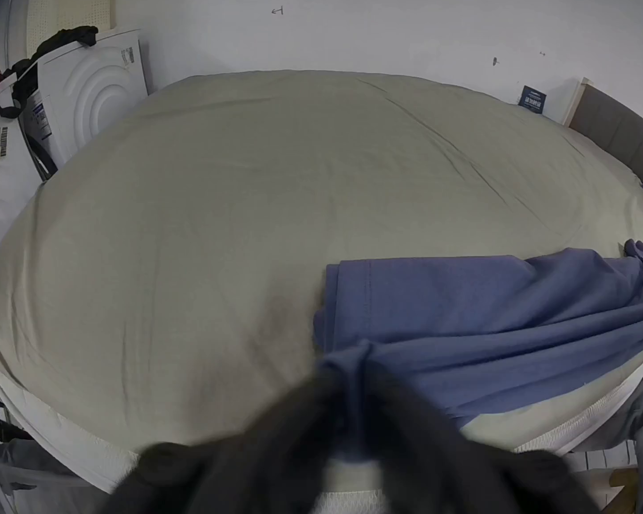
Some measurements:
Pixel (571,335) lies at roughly 11.2 cm from the camera.
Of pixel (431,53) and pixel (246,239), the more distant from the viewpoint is pixel (431,53).
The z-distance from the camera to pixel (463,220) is 23.4 cm.
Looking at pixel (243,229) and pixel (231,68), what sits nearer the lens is pixel (243,229).
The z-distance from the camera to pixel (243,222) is 23.0 cm.
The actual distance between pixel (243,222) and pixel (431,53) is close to 112.2 cm.
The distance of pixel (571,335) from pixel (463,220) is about 15.8 cm.
